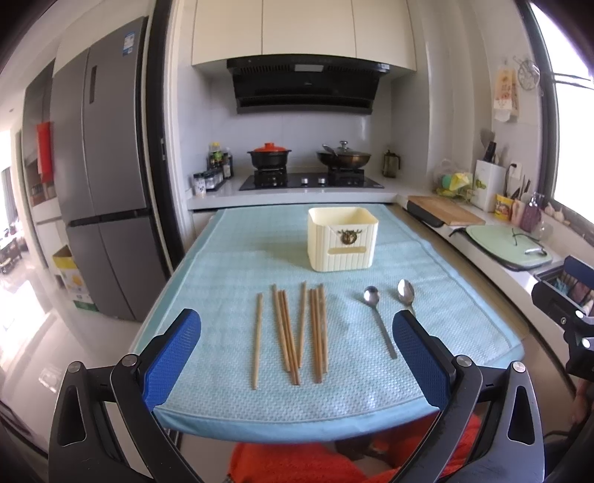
Query: Which is the far one, the spot at (191, 243) or the cream utensil holder near (342, 238)?
Result: spot at (191, 243)
Query: Which is the far one, the spot at (432, 241) or the spot at (335, 378)?
Result: spot at (432, 241)
Query: Which is the far one, the spot at (315, 121) or the spot at (419, 303)?
Result: spot at (315, 121)
Query: Which is the far one, the spot at (405, 241) or the spot at (464, 181)?
Result: spot at (464, 181)
Query: Not the pixel distance, the real one: how far is the cream utensil holder near (342, 238) from the spot at (464, 181)? (in cm) No need to be exact.
Result: 85
Query: Say how far the spot at (315, 121) is from the spot at (191, 243). (in cm) No need to be exact.
Result: 110
